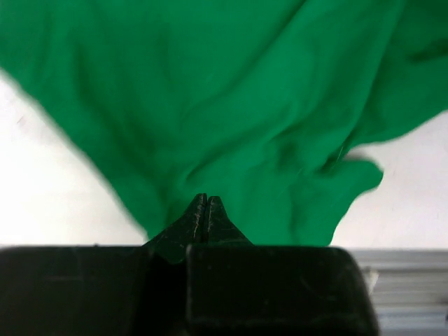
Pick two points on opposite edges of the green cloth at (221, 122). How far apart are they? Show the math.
Physical span ≈ 26.7 cm
Endpoints: (56, 122), (422, 122)
Span in pixels = 422 − 56 = 366 px
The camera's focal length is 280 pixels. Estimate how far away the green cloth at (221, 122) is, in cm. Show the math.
Distance from the camera = focal length × physical span ÷ span in pixels = 280 × 26.7 ÷ 366 = 20.4 cm
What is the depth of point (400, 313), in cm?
33.7
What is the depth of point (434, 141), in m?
0.224
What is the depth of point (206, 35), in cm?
16.7
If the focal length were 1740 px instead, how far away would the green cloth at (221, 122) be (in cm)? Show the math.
Distance from the camera = focal length × physical span ÷ span in pixels = 1740 × 26.7 ÷ 366 = 126.9 cm
